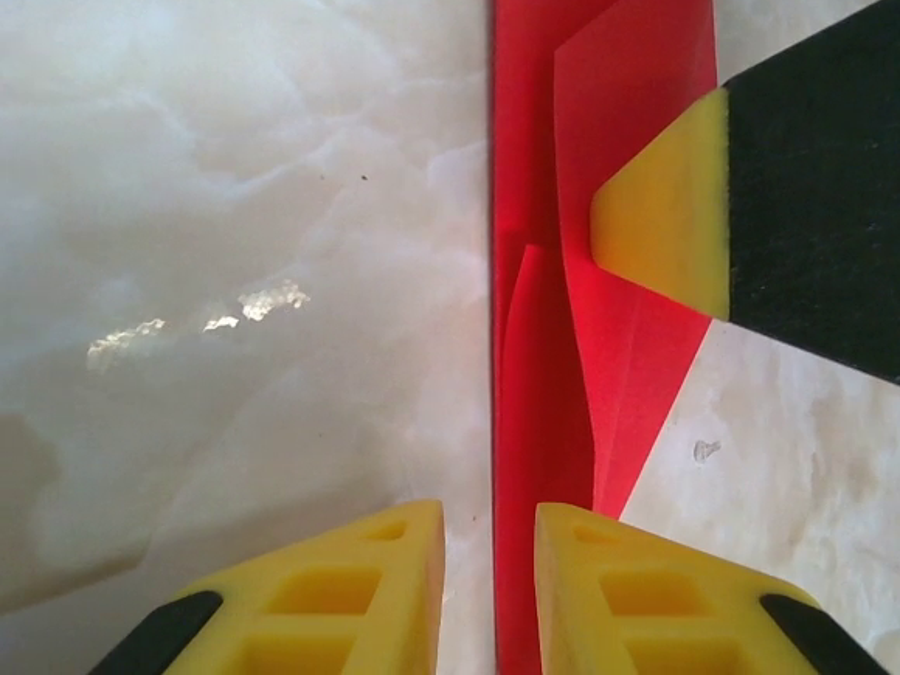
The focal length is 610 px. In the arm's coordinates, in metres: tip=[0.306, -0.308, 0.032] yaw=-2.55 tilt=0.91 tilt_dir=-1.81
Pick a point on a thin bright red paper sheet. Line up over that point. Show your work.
Thin bright red paper sheet: pixel (605, 22)
Spot straight below the gripper: (421, 511)
Offset right in the image ≈ 0.047 m
Offset up in the image ≈ 0.107 m
Image right, in the arm's axes = (cos(yaw), sin(yaw)) = (cos(-2.55), sin(-2.55)) = (-0.830, -0.558)
Image up, in the arm's axes = (-sin(yaw), cos(yaw)) = (0.558, -0.830)
Move = offset right × image right + offset up × image up = 0.047 × (-0.830, -0.558) + 0.107 × (0.558, -0.830) = (0.021, -0.115) m
New position = tip + move = (0.306, -0.308) + (0.021, -0.115) = (0.327, -0.423) m
Distance to move = √(0.021² + (-0.115)²) = 0.117 m
Lined up before the move (within 0.02 m)? 0.117 ≥ 0.02, so no
